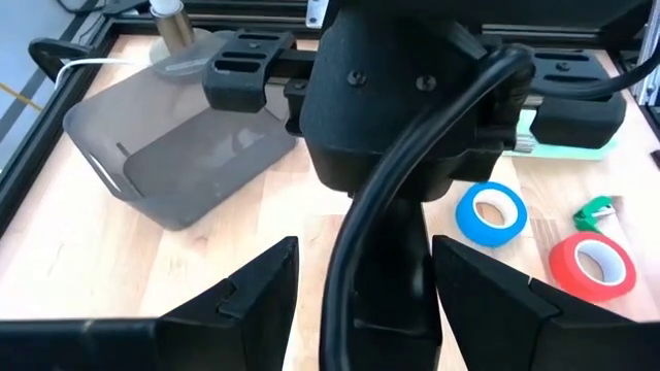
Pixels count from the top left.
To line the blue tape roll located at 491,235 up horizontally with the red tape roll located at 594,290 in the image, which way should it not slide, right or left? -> left
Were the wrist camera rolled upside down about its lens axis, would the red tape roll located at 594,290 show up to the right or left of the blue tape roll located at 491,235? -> left
